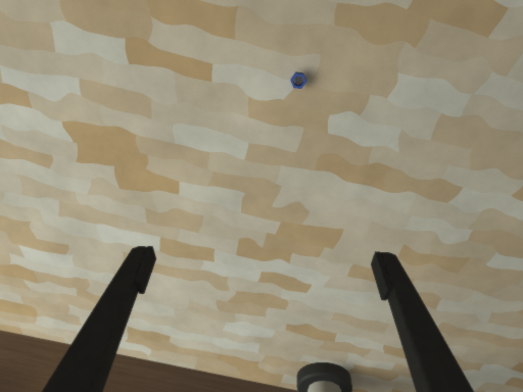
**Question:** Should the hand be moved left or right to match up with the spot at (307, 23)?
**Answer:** Looks like right.

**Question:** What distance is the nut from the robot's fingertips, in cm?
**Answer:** About 22.7 centimetres from the nut.

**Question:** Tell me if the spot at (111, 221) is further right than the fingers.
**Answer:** no

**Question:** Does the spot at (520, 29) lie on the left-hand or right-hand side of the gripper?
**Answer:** Right, I think.

